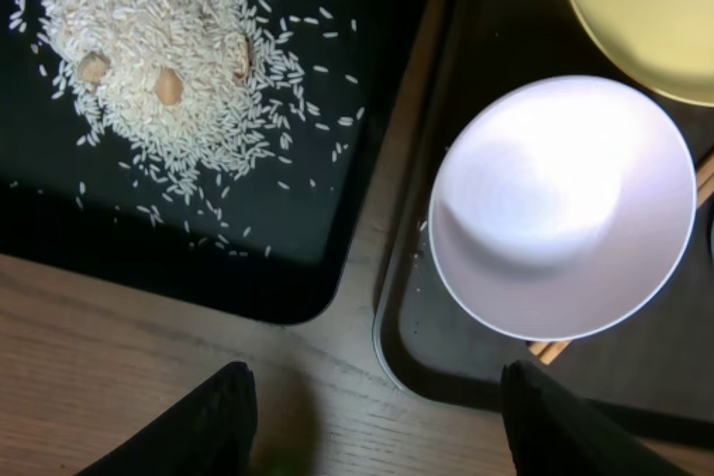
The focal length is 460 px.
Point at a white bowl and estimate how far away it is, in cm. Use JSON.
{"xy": [564, 195], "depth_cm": 24.2}
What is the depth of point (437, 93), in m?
0.229
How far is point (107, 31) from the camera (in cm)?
21.5
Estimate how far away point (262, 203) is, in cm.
24.0
